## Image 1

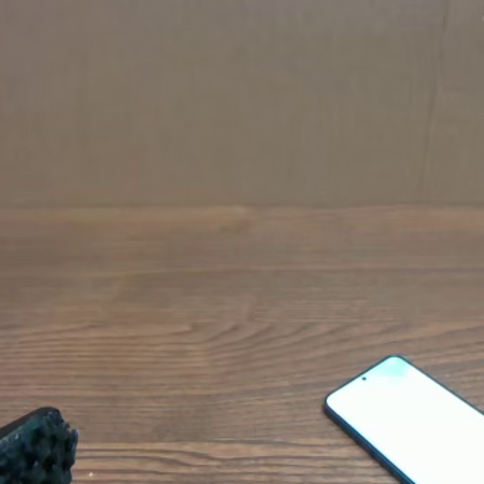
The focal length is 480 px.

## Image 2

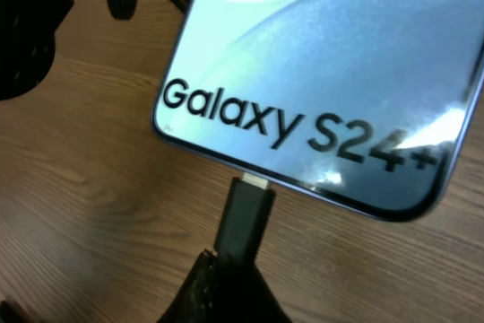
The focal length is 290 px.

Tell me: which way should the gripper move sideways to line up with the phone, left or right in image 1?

right

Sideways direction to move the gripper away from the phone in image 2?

left

